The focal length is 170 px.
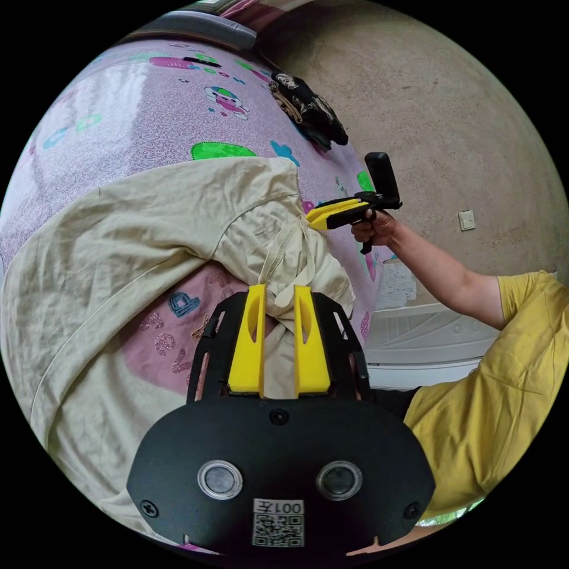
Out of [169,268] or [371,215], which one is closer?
[169,268]

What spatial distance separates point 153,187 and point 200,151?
108 millimetres

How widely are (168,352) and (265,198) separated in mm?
251

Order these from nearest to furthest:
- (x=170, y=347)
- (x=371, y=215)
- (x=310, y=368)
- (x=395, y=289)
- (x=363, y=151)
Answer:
(x=310, y=368), (x=170, y=347), (x=371, y=215), (x=363, y=151), (x=395, y=289)

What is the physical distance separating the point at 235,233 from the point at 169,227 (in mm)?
76

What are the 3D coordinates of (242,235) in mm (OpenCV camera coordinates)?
(-53, -67, 194)

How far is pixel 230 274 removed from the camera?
0.192 metres

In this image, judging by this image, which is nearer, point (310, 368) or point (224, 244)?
point (310, 368)

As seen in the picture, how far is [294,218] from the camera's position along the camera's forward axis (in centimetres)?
28.5

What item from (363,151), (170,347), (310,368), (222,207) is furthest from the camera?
(363,151)

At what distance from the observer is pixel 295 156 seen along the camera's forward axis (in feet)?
1.256

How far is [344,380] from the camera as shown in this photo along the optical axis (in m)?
0.064

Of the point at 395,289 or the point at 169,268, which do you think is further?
the point at 395,289

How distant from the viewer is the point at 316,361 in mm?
72

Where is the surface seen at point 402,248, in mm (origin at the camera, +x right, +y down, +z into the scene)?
(244, -87, 294)

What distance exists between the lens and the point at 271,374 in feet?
0.653

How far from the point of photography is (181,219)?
0.141 metres

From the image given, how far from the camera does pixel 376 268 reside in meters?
0.779

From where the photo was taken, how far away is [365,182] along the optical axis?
2.695 feet

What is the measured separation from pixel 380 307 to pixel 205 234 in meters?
1.382

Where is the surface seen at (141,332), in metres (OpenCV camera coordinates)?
(-0.131, 0.038, 0.113)

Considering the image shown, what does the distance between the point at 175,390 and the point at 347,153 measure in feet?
3.898

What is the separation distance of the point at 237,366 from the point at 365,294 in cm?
57.5
